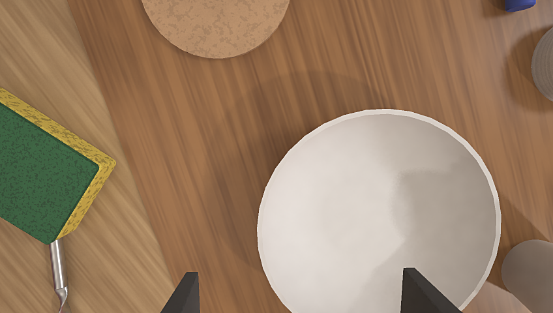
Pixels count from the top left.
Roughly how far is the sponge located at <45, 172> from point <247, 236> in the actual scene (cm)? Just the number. 13.9
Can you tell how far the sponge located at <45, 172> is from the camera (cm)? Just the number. 20.3
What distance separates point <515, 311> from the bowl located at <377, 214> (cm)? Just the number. 13.5
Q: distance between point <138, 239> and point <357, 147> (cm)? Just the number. 17.4
